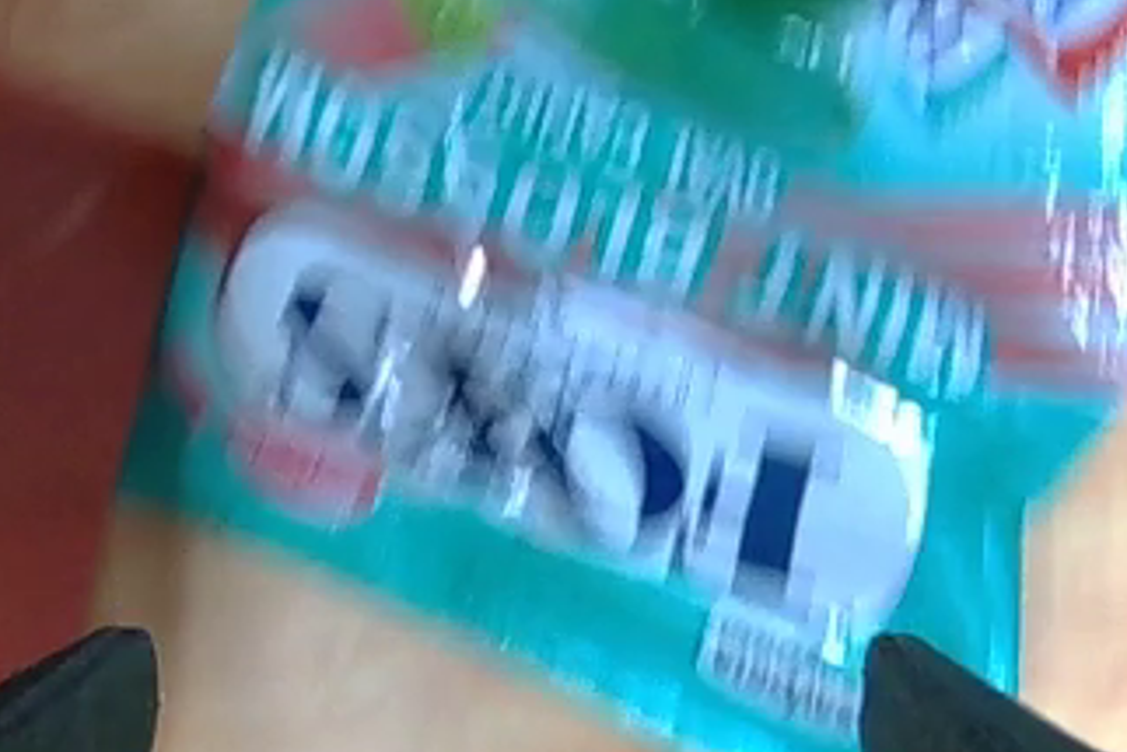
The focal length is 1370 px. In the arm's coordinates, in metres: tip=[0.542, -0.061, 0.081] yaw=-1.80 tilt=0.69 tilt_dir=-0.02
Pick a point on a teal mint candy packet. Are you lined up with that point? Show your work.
Teal mint candy packet: pixel (722, 110)
Going straight down, the gripper lands at: (551, 590)
Gap right in the image ~ 0.022 m
Gap up in the image ~ 0.061 m
Image right, in the arm's axes = (cos(yaw), sin(yaw)) = (cos(-1.80), sin(-1.80)) = (-0.227, -0.974)
Image up, in the arm's axes = (-sin(yaw), cos(yaw)) = (0.974, -0.227)
Move = gap right * image right + gap up * image up = 0.022 * (-0.227, -0.974) + 0.061 * (0.974, -0.227) = (0.054, -0.035) m
New position = tip + move = (0.542, -0.061) + (0.054, -0.035) = (0.596, -0.096) m
Distance to move = sqrt(0.054**2 + (-0.035)**2) = 0.064 m
Lined up (within 0.02 m)? 0.064 >= 0.02, so no
